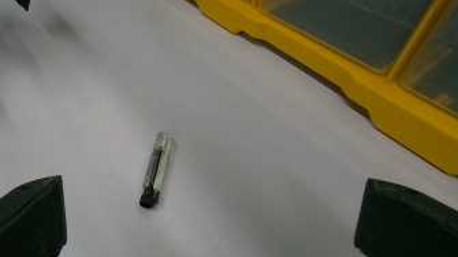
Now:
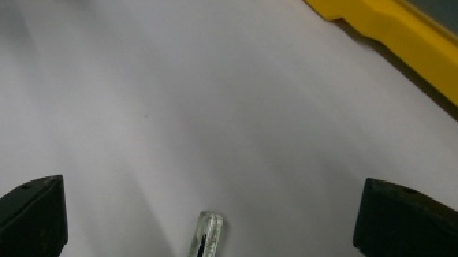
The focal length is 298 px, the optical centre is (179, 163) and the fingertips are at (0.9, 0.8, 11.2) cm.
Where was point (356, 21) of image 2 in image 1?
[248, 30]
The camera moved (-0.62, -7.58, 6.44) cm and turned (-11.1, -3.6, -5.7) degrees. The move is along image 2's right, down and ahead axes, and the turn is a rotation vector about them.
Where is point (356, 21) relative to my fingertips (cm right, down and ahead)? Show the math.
Same point in image 1: (248, 30)
Lens distortion: small
With the camera's turn undone = (248, 30) rotated by (11.1, 3.6, 5.7) degrees = (295, -40)
Disparity in x = 295 - 356 = -61 px
Pixels from centre = 295 - 179 = 116 px
Depth = (focal length * move right - pixels from centre * move ahead) / disparity = (298 * (-0.62) - 116 * 6.44) / (-61) = (-184.76 - 747.04) / (-61) = -931.8 / (-61) = 15.3 cm
Right of the camera ~ 9.2 cm
Down from the camera ~ -7.4 cm
From the fingertips = (right, down, depth) - fingertips = (9.2, -7.4, 15.3) - (0.9, 0.8, 11.2) = (8.3, -8.2, 4.1) cm
Would closing now pinch that exact spot? no
